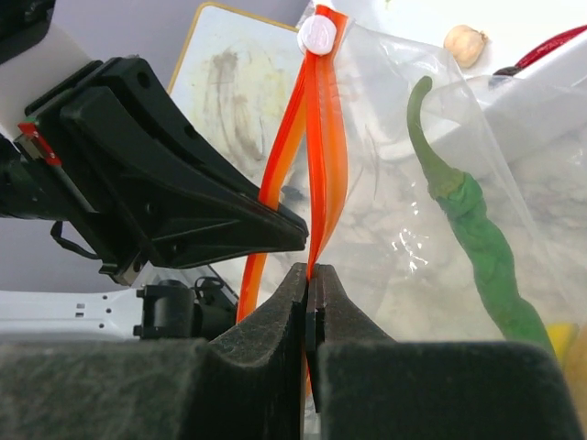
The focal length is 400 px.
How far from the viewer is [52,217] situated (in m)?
0.217

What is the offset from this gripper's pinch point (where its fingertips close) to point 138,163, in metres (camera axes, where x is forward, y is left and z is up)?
(0.030, 0.074, 0.044)

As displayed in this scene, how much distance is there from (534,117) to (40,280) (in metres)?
0.778

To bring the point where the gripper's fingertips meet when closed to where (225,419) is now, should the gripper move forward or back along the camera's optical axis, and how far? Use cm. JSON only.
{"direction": "back", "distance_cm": 10.6}

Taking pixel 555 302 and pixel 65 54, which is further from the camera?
pixel 555 302

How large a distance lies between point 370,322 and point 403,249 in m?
0.381

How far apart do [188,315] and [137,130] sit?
1.274 ft

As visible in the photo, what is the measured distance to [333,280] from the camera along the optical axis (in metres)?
0.121

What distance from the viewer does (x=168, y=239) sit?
0.702 ft

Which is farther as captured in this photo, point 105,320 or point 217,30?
point 217,30

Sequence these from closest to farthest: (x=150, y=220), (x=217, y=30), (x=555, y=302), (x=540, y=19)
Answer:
(x=150, y=220)
(x=555, y=302)
(x=540, y=19)
(x=217, y=30)

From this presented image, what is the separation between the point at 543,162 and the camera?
37.5 cm

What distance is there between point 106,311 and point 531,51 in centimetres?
55.9

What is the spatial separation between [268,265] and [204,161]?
0.409 meters

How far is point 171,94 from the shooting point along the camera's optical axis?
1.979ft

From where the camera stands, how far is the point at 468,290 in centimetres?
39.1

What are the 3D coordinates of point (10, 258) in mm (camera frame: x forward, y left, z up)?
(682, 455, -63)

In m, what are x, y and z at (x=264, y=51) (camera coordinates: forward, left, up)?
(0.611, 0.043, 0.256)

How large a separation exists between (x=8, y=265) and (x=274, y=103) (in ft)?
1.663

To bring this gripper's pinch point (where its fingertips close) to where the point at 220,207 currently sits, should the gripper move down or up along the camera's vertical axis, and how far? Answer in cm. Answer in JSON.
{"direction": "up", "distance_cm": 2.5}

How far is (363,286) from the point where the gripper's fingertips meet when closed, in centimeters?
33.1

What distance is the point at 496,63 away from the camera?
0.438 m

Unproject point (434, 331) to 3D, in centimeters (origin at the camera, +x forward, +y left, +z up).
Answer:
(40.2, -14.7, -11.7)

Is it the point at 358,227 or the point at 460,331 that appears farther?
the point at 358,227

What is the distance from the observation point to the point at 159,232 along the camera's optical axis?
0.694 ft

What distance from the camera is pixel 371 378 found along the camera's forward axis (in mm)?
31

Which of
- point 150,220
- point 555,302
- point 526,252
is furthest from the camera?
point 526,252
